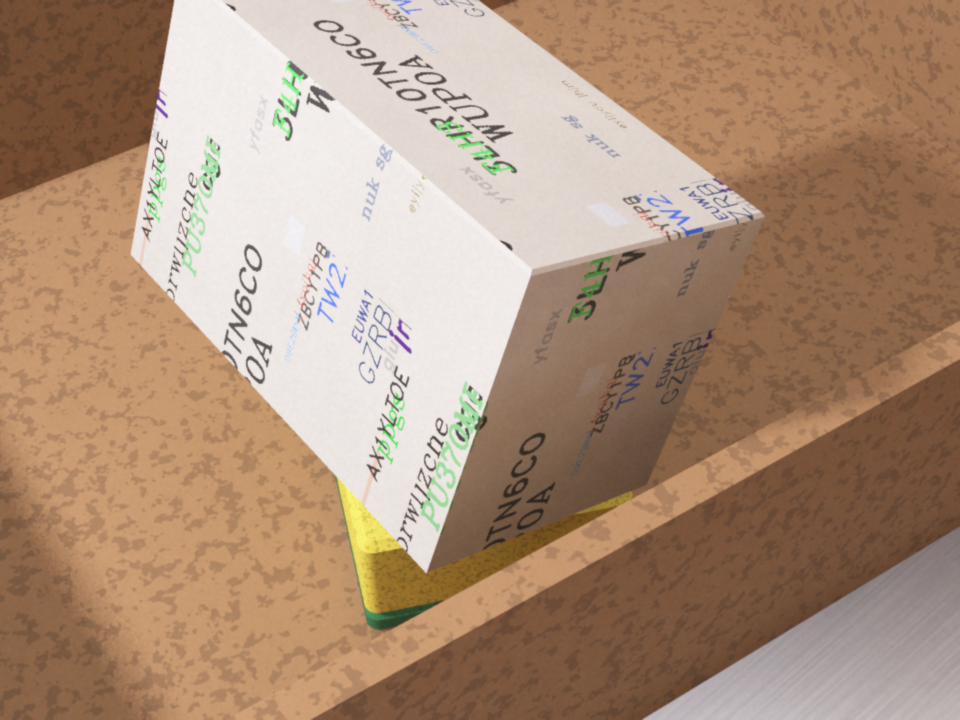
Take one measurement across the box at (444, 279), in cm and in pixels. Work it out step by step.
Actual size: about 14.0 cm
Endpoints: (163, 69), (663, 444)
Size in the image = sqrt((663 - 163)^2 + (444 - 69)^2) = 625 px
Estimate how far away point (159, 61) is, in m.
0.487
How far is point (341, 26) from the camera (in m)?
0.339
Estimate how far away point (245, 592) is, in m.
0.385
